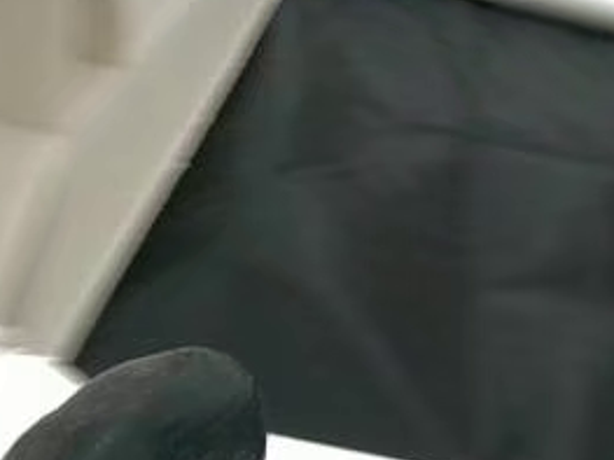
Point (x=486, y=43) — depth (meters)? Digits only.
0.508
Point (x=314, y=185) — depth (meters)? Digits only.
0.317
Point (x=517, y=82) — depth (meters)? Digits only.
0.462
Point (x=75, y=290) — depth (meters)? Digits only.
0.203
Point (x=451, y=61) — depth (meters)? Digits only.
0.472
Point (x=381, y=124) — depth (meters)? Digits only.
0.379
